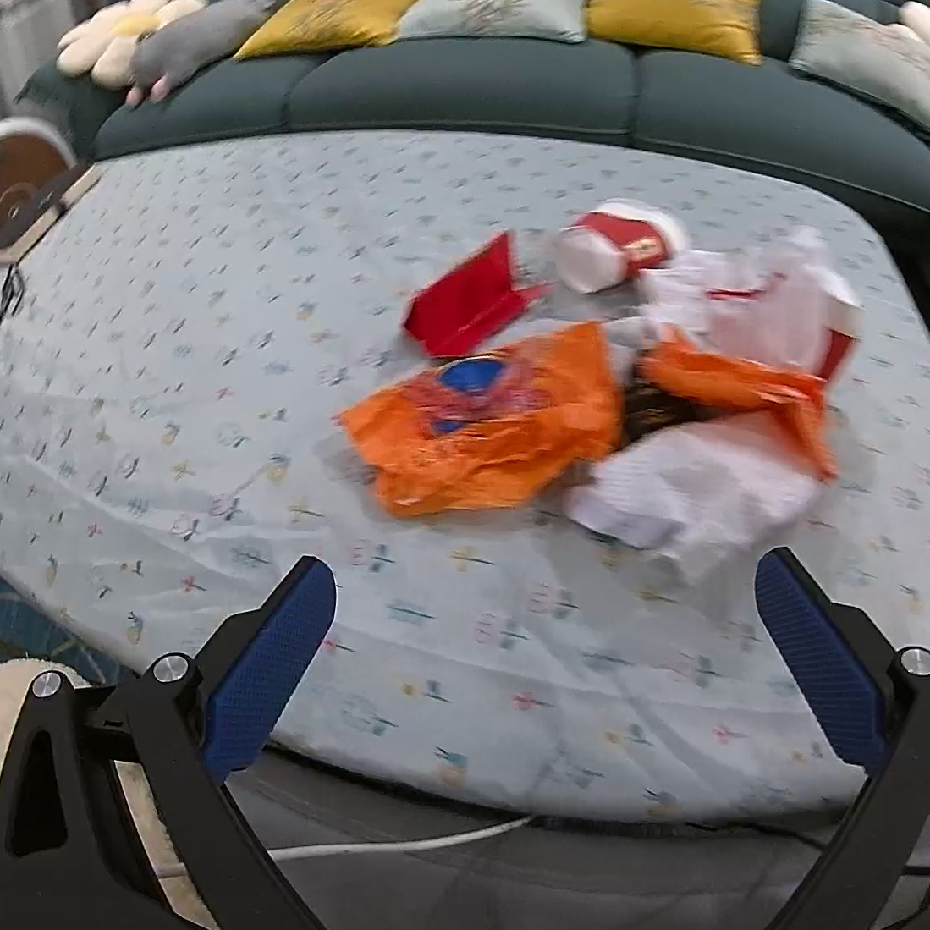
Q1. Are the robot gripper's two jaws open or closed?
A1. The gripper's jaws are open, with a wide gap between them.

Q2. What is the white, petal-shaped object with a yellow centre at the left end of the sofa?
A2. It is a flower-shaped cushion.

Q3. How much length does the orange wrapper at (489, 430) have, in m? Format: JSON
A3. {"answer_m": 0.139}

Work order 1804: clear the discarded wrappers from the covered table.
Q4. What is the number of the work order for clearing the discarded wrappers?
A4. The work order number is 1804.

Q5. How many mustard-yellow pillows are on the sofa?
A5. Two pillows.

